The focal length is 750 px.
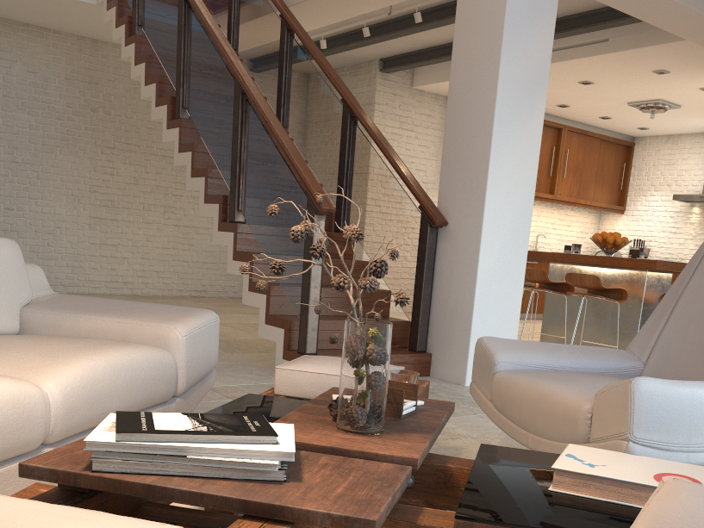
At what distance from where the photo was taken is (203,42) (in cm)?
592

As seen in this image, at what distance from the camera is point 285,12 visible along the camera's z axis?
6.69 m

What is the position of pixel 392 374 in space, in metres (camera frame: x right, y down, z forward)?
(0.12, 0.32, 2.20)

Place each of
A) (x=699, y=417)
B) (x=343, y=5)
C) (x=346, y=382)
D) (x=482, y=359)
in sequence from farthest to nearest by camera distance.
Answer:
(x=343, y=5) > (x=482, y=359) > (x=699, y=417) > (x=346, y=382)

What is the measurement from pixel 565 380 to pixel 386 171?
3.13 meters

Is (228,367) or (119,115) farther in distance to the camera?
(119,115)

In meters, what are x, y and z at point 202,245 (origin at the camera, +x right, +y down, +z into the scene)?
(-1.94, -0.21, 10.02)

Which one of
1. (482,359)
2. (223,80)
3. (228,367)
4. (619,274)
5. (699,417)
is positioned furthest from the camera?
(619,274)

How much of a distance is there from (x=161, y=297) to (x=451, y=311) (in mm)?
5421

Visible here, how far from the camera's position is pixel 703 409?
2.19 metres

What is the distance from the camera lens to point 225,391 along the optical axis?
4.07 m

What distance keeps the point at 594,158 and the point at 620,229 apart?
4.25 feet

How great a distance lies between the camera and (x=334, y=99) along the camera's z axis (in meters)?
6.10

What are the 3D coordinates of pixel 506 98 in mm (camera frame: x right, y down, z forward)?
(946, -992, 4817)

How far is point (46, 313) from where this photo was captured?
3034 mm

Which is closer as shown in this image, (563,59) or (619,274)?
(619,274)

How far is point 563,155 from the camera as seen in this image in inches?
431

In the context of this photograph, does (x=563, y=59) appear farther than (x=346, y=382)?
Yes

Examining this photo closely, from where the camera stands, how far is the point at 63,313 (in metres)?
3.02

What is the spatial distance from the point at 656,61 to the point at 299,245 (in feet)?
15.5

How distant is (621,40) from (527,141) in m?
3.10

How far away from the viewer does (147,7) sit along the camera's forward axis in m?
6.83

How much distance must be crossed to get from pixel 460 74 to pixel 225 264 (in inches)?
229
